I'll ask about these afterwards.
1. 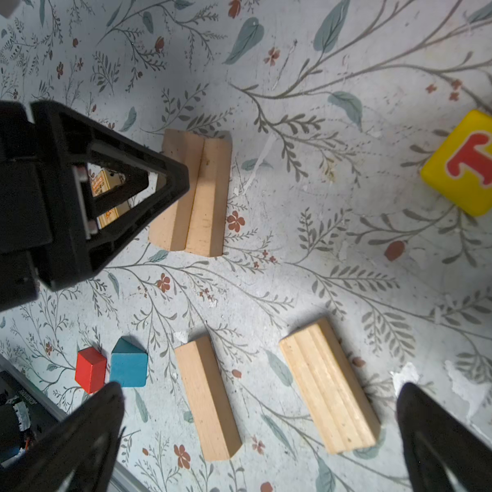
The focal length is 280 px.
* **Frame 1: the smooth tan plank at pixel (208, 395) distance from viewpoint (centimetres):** 19.1
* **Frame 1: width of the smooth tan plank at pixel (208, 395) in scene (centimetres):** 2.9
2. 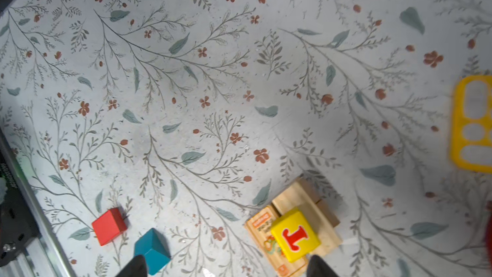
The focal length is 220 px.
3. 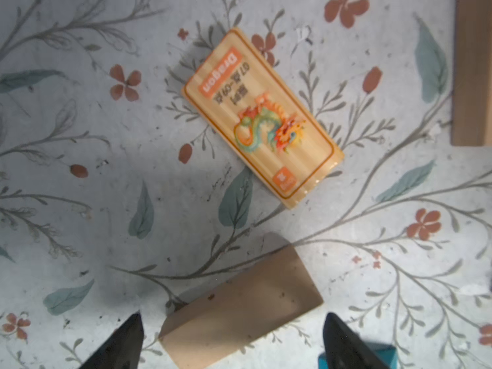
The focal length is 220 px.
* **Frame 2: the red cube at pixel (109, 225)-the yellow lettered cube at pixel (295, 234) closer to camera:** yellow lettered cube
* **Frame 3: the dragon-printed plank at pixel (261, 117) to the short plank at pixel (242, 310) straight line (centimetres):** 7.8
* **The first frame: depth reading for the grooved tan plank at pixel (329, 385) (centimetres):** 14.7
